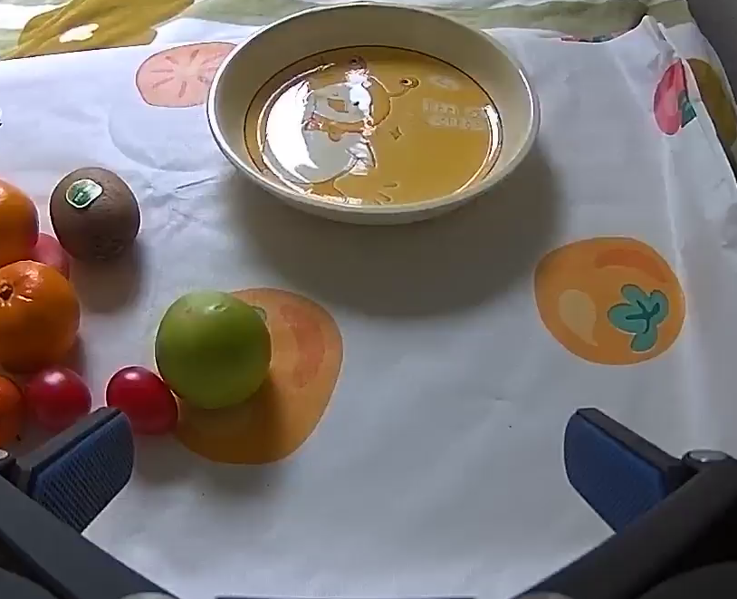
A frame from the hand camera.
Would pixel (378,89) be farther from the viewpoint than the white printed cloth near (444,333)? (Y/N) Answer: Y.
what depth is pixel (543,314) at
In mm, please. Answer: 350 mm, roughly.
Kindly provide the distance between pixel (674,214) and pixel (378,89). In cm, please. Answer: roughly 21.1 cm
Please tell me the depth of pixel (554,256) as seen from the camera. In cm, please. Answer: 37.2 cm or so.
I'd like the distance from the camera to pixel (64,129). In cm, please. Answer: About 42.5 cm.
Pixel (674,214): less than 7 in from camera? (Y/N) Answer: N.
